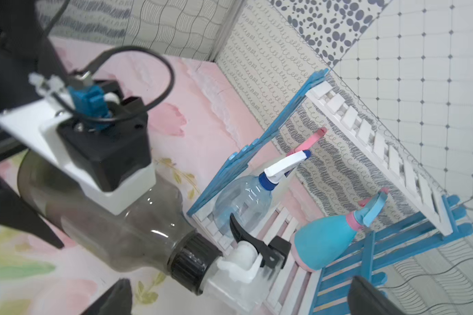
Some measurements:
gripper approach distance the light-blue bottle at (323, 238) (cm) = 27.0
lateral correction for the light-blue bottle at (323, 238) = right
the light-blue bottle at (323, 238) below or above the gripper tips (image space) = above
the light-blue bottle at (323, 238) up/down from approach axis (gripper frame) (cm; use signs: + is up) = -23.3
